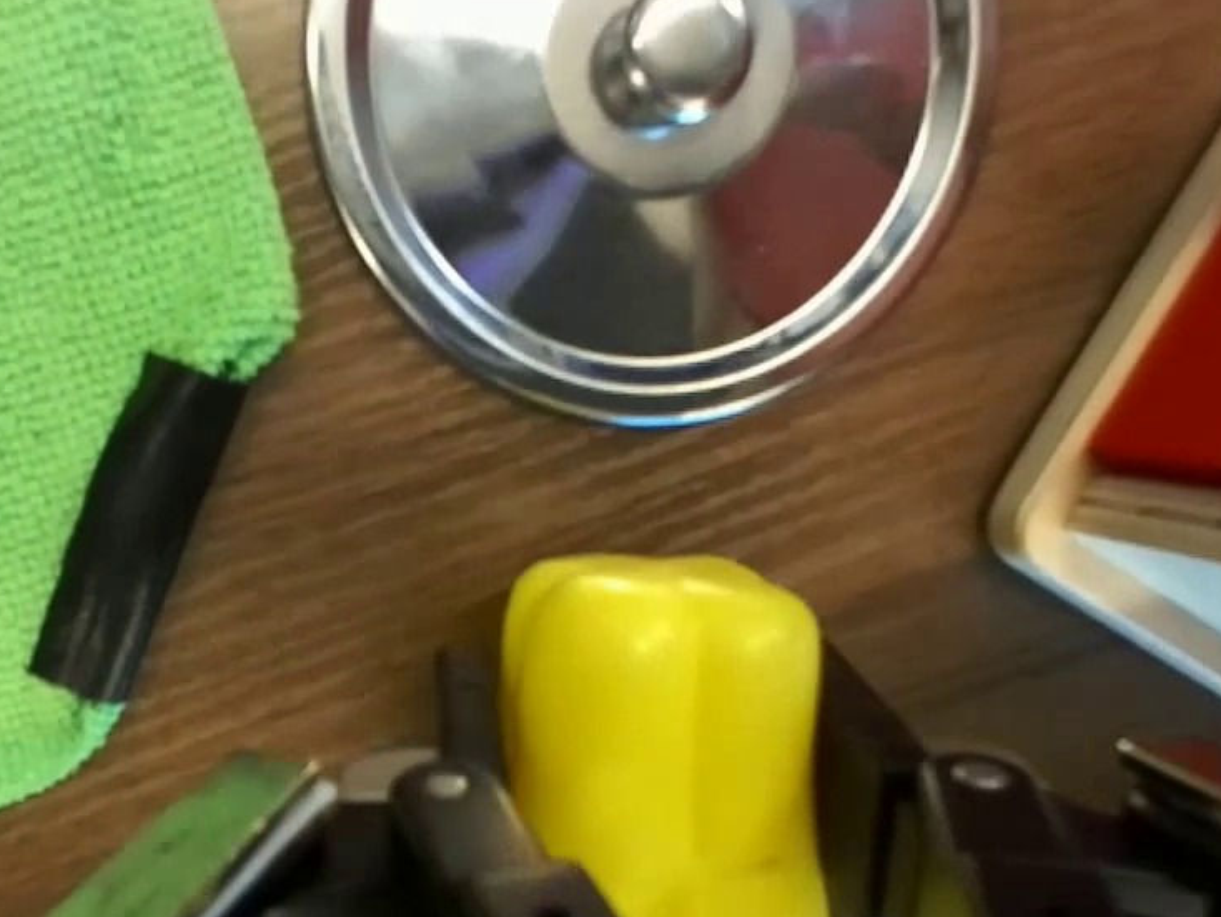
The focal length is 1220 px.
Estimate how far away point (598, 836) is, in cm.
15.2
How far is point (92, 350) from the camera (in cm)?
17.0
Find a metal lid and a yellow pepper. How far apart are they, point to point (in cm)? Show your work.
Metal lid: pixel (647, 170), depth ~ 17.1 cm
Yellow pepper: pixel (662, 649), depth ~ 15.1 cm
Offset in the image plane ~ 6.6 cm
Depth offset = 17.1 - 15.1 = 2.0 cm
Distance = sqrt(offset in the image plane**2 + depth offset**2) = sqrt(6.6**2 + 2.0**2) = 6.9 cm
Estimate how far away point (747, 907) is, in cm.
15.2
